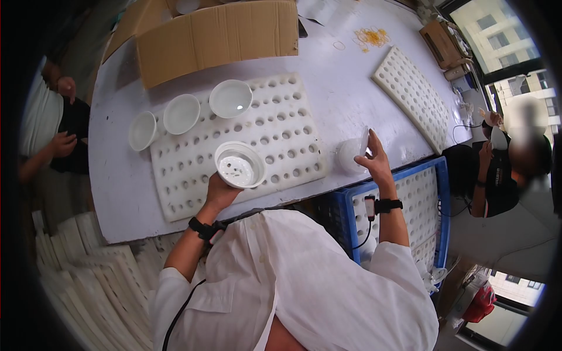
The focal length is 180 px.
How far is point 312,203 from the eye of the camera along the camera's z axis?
0.913 metres

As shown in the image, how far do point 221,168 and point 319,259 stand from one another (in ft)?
0.859

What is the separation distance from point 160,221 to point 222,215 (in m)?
0.239

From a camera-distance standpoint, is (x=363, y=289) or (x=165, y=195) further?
(x=165, y=195)

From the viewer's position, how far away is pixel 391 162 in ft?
2.177

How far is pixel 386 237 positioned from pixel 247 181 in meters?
0.356

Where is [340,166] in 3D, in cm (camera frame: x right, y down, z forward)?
(16.8, -2.9, 60.6)

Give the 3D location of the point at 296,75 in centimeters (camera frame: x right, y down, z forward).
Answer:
(1.7, -34.0, 54.8)

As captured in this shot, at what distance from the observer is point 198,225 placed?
0.344m

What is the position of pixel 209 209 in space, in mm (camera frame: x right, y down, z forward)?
(-178, 74, 358)

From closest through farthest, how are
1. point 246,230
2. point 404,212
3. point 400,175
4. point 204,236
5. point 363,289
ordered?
point 363,289 → point 246,230 → point 204,236 → point 400,175 → point 404,212

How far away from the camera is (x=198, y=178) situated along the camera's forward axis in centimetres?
49.2

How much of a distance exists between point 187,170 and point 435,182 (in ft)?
3.485

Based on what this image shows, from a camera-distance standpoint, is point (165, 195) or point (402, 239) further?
point (165, 195)

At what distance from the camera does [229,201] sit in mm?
381

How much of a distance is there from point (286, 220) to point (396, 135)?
2.042ft

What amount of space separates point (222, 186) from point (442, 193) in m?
0.982

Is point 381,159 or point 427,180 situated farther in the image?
point 427,180

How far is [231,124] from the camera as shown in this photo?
51.3cm

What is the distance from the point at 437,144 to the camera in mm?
688

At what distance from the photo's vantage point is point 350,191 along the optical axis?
20.43 inches

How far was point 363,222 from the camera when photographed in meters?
0.601

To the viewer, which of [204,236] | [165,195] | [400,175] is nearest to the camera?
[204,236]
